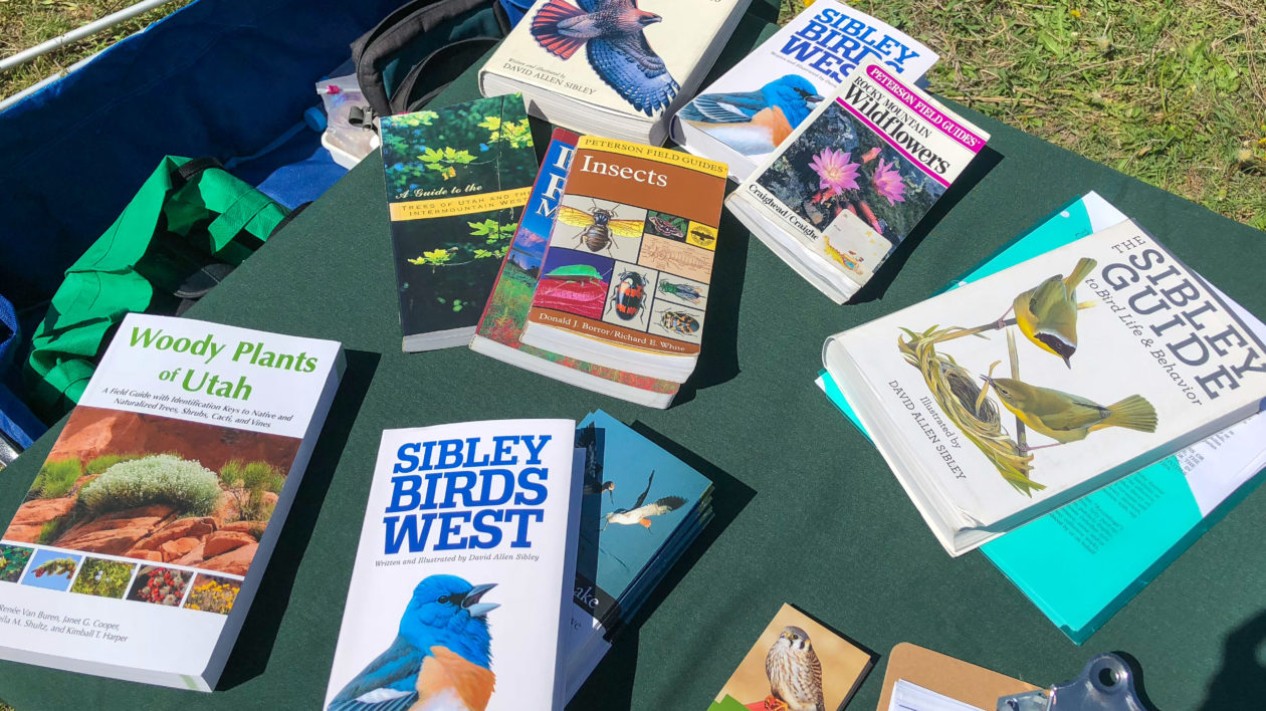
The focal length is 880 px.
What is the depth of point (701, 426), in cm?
56.3
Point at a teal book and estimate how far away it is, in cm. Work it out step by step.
Position in the image: (454, 212)
Endpoints: (429, 348), (475, 100)
Size in pixels = √((475 - 429)² + (348 - 100)²) = 252 px
Real size ≈ 17.5 cm
Distance = focal length × real size / size in pixels = 880 × 17.5 / 252 = 61.1 cm
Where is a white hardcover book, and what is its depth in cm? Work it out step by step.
Position in the image: (462, 569)
Endpoints: (412, 706), (517, 420)
Size in pixels = √((517 - 412)² + (706 - 420)²) = 305 px
Real size ≈ 16.7 cm
Distance = focal length × real size / size in pixels = 880 × 16.7 / 305 = 48.2 cm
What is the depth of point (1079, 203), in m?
0.638
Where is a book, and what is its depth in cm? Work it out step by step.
Position in the image: (627, 534)
Endpoints: (574, 693), (652, 443)
Size in pixels = √((652 - 574)² + (693 - 443)²) = 262 px
Real size ≈ 15.0 cm
Distance = focal length × real size / size in pixels = 880 × 15.0 / 262 = 50.4 cm
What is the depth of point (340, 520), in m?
0.530
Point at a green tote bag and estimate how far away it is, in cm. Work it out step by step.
Position in the image: (146, 269)
Endpoints: (29, 381), (242, 181)
Size in pixels = √((242 - 29)² + (381 - 181)²) = 292 px
Real size ≈ 23.0 cm
Distance = focal length × real size / size in pixels = 880 × 23.0 / 292 = 69.3 cm
